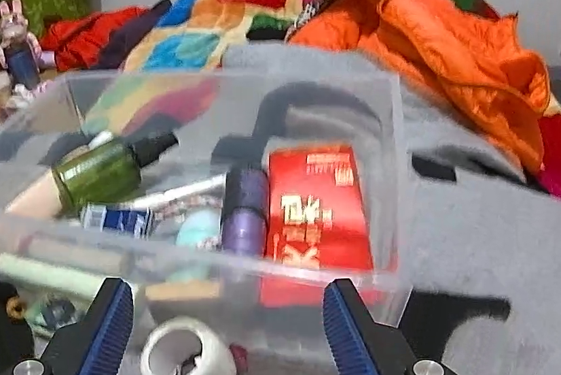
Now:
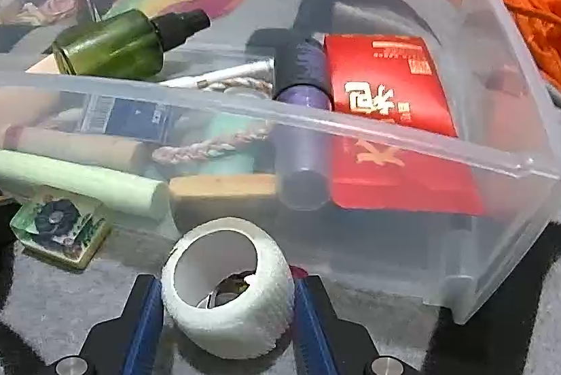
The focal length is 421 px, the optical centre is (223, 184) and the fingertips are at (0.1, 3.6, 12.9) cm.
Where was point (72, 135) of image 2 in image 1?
[71, 245]
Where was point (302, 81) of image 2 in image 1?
[244, 204]
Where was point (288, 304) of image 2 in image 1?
[230, 372]
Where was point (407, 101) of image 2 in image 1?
[330, 209]
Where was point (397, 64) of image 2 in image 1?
[325, 176]
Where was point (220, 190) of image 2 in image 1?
[183, 293]
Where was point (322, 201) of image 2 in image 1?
[254, 302]
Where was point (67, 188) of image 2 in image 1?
[68, 290]
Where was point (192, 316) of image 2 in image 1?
out of view
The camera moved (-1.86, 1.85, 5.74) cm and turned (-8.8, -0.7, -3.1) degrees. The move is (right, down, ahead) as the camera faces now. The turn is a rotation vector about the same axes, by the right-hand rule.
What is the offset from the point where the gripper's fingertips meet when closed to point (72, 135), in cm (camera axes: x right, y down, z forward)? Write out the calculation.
Match in image 1: (71, 245)
Lens distortion: too large to triangulate
Depth by eye ~ 13.4 cm
Right of the camera ~ -5.1 cm
Down from the camera ~ -1.7 cm
Offset = (right, down, depth) - fingertips = (-5.1, -1.7, 13.4) - (0.1, 3.6, 12.9) = (-5.2, -5.3, 0.5) cm
Between the fingers? no
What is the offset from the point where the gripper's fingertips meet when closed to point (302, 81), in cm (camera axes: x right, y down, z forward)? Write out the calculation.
Match in image 1: (244, 204)
Lens distortion: too large to triangulate
Depth by eye ~ 15.9 cm
Right of the camera ~ 3.1 cm
Down from the camera ~ -4.0 cm
Offset = (right, down, depth) - fingertips = (3.1, -4.0, 15.9) - (0.1, 3.6, 12.9) = (3.0, -7.6, 3.0) cm
Between the fingers? no
